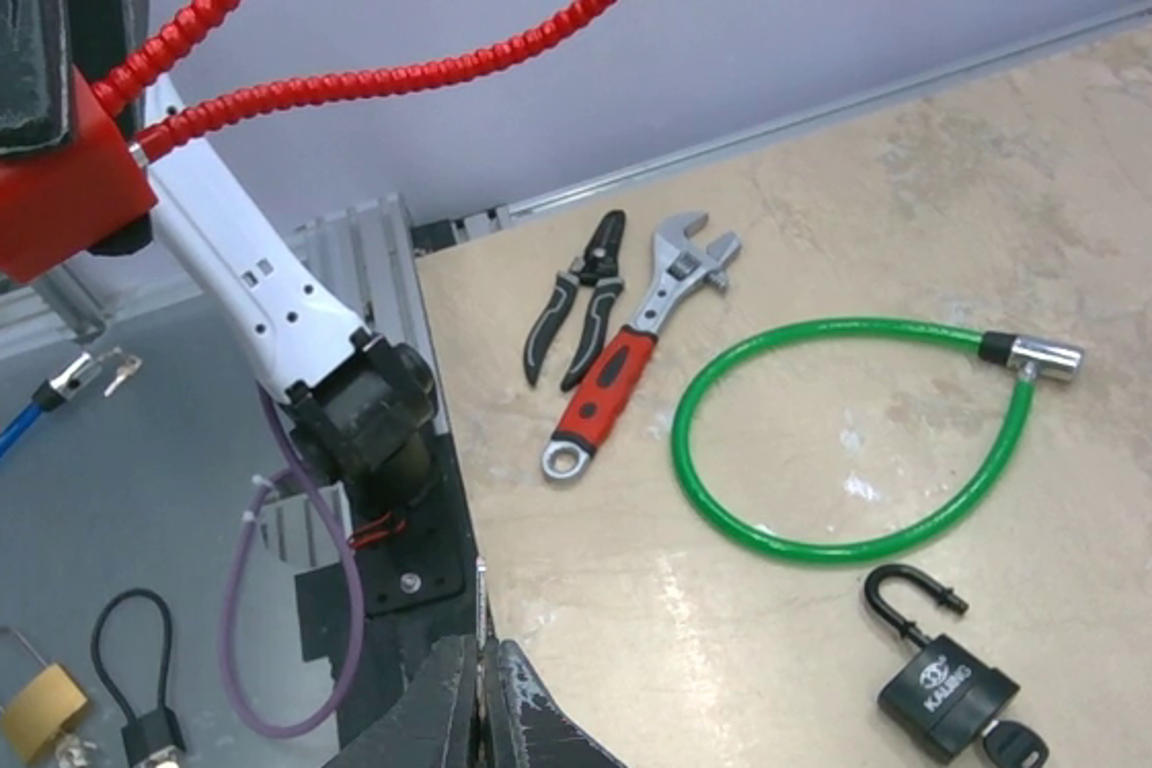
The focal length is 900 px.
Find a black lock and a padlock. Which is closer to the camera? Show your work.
Black lock: at (947, 697), depth ≈ 46.8 cm
Padlock: at (46, 709), depth ≈ 59.3 cm
Comparison: 46.8 < 59.3
Closer to the camera: black lock
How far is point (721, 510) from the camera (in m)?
0.571
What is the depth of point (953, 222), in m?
0.648
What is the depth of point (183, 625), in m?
0.620
